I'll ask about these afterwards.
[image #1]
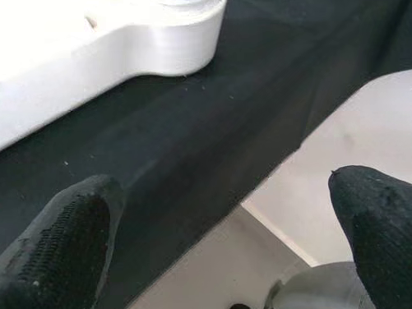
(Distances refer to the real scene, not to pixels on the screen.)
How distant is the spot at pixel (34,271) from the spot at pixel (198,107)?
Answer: 153 mm
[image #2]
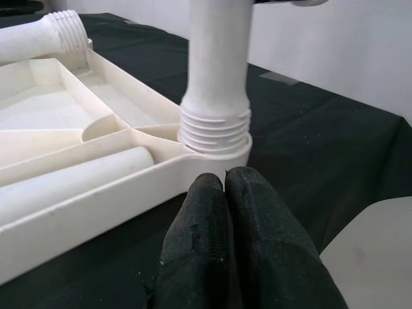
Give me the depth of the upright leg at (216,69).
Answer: 179 mm
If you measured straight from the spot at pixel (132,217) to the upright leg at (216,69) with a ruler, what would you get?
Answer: 126 mm
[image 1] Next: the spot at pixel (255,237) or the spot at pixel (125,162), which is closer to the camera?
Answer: the spot at pixel (125,162)
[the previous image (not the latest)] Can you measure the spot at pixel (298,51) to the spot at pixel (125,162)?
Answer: 148 mm
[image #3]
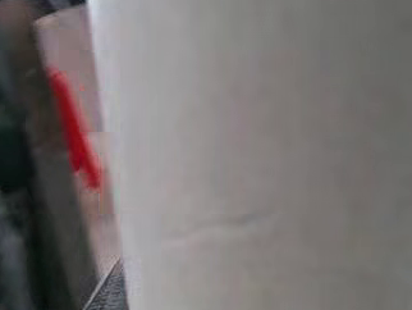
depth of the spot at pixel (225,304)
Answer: 51 mm
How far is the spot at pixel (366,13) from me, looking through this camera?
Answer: 41 mm
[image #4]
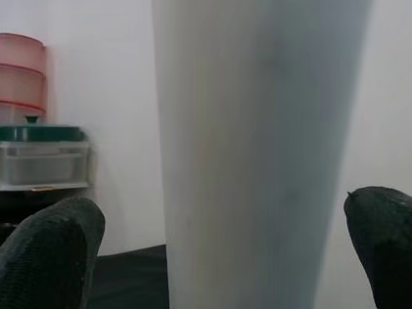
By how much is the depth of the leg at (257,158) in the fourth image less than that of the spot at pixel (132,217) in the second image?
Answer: 134 mm
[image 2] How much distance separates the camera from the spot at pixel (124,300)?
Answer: 160 mm
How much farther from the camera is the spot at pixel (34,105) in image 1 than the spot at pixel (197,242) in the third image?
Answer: 121 mm
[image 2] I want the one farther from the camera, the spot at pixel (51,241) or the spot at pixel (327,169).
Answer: the spot at pixel (327,169)
